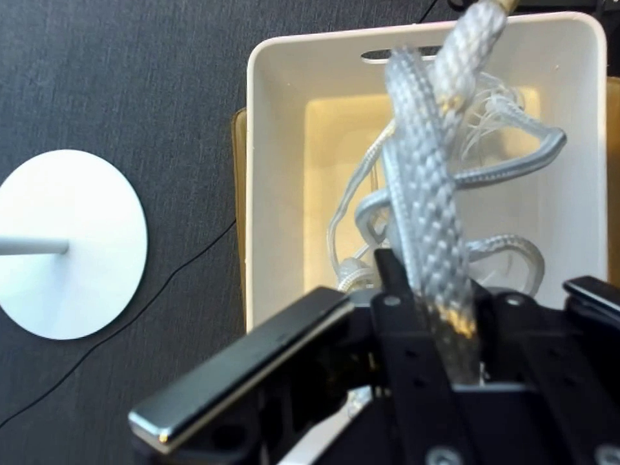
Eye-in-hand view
Prompt: Is the separation between pixel (126,174) and the camera under 80cm? Answer yes or no.
Response: no

Prompt: Is the separation between the stem located at (6,245) and the camera under 70cm? Answer yes or no.
Response: no

Prompt: Is the separation between pixel (53,56) and the camera under 280cm? Answer yes or no.
Response: yes

Prompt: Is the separation between pixel (408,354) and the camera under 20cm? Answer yes or no.
Response: yes

Prompt: Is the separation between pixel (503,412) and the camera under 5cm? Answer yes or no.
Response: no

